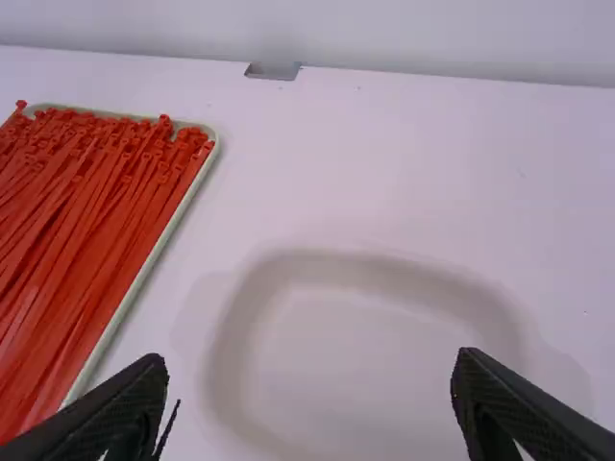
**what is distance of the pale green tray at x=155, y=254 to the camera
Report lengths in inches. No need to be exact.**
12

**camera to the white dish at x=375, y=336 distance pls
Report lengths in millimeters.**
260

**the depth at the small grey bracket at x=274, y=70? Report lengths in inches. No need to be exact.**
18

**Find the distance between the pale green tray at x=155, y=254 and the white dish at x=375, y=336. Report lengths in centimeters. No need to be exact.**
18

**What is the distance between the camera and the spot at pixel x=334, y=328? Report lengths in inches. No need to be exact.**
10

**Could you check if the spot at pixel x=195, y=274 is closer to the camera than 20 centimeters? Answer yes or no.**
no

